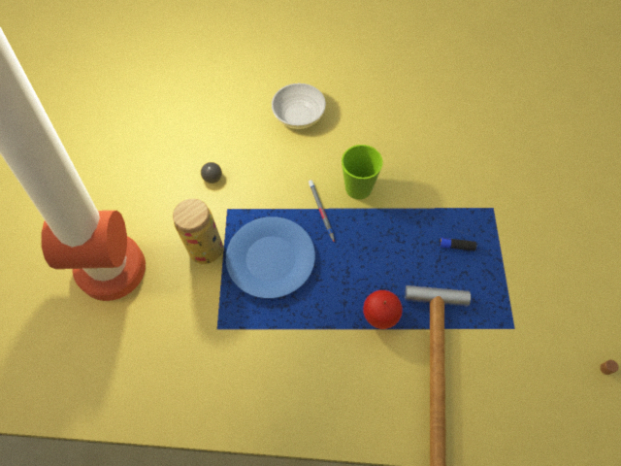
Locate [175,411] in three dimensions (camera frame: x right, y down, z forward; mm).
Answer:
(-222, 292, 875)

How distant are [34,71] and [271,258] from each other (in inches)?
28.75

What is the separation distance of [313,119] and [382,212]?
25.8cm

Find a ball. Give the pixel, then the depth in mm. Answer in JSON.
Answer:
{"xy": [211, 172], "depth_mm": 1039}

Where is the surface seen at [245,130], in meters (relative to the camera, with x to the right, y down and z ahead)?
(-0.139, -0.217, 1.133)

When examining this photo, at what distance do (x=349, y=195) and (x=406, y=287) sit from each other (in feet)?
0.718

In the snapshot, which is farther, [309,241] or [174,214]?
[309,241]

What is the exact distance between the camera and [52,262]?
84.7 cm

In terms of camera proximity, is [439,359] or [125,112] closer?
[439,359]

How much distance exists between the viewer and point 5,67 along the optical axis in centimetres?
59.5

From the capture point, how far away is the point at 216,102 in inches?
46.02

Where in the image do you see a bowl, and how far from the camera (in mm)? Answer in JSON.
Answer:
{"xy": [298, 105], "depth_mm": 1157}

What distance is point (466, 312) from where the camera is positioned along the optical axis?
945mm

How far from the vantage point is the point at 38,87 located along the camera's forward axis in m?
1.194

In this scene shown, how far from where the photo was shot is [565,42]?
1237 millimetres

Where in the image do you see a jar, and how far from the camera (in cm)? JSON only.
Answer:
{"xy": [198, 230], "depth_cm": 88.0}

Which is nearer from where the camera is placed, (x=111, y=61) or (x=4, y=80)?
(x=4, y=80)

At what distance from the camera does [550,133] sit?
1.120 m

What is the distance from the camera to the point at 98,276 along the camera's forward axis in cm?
92.2

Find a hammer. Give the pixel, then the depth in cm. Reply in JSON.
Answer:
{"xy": [437, 360], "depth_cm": 88.1}

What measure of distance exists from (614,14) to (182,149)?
1.066 metres
